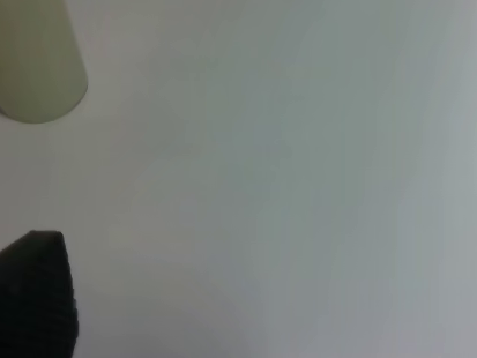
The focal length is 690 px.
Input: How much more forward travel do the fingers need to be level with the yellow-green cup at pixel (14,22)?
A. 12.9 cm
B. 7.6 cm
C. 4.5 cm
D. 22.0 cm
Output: D
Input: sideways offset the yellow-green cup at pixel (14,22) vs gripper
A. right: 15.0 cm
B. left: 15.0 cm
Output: B
